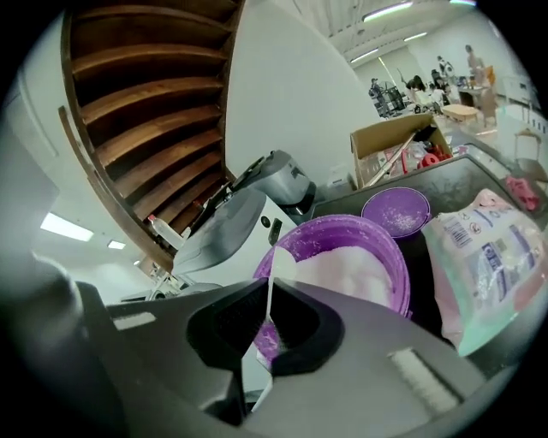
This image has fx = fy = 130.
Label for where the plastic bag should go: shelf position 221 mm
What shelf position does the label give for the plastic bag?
221 mm
How far does pixel (252,264) lie from the point of view of this shot (centimeters)? Spell it out.
Forty-two centimetres
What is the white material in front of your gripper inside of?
The larger purple tub
So how far away from us is the point near (351,266) in this picture (centimeters)? Spell it out.
Fifteen centimetres
Along the viewing direction, how far away is pixel (154,215) (centimeters)? Spell it out.
One hundred one centimetres
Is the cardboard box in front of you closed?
No, the cardboard box is open at the top.
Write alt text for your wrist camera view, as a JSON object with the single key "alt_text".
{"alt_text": "Fisheye view past a dark gripper toward a purple tub with white contents, a smaller purple container, a plastic bag and an open cardboard box, with a bright room behind."}
How far away does pixel (212,216) sit from the point where this was shot (centimeters)? Spell it out.
Forty-eight centimetres
